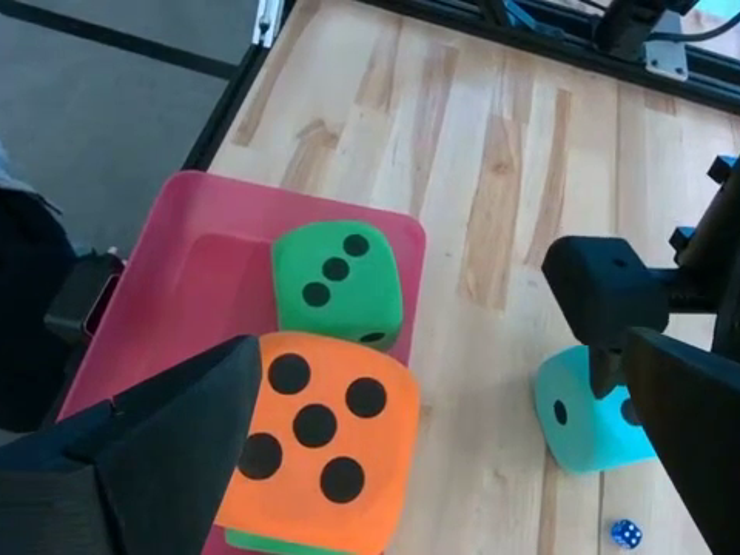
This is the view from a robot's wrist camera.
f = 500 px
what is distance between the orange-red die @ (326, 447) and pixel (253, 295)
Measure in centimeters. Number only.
21

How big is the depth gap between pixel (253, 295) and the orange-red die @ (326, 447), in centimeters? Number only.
20

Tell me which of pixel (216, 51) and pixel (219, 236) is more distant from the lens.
pixel (216, 51)

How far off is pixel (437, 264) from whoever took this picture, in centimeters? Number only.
42

